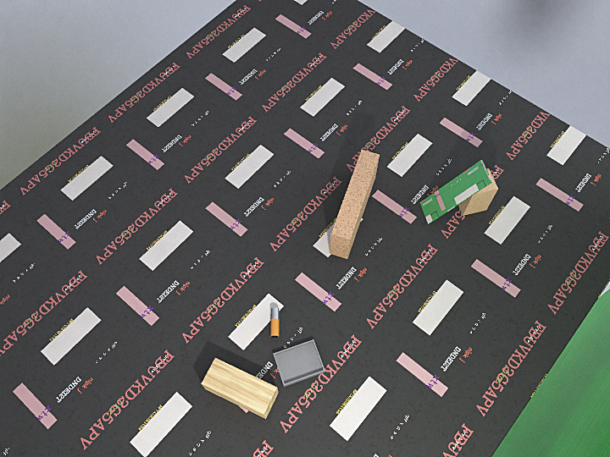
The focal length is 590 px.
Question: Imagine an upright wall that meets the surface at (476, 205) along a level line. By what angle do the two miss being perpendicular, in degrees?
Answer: 90

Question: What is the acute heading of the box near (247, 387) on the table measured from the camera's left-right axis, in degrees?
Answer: 25

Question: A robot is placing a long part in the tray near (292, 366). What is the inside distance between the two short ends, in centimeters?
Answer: 6.8

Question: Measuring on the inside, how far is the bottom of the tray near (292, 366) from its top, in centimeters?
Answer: 0.8

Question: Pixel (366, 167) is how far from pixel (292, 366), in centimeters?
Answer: 37.4

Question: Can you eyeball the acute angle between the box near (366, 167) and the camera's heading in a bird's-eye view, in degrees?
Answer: 20

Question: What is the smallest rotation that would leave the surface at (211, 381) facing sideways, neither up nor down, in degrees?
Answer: 90

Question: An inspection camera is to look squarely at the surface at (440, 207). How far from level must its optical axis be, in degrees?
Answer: 40

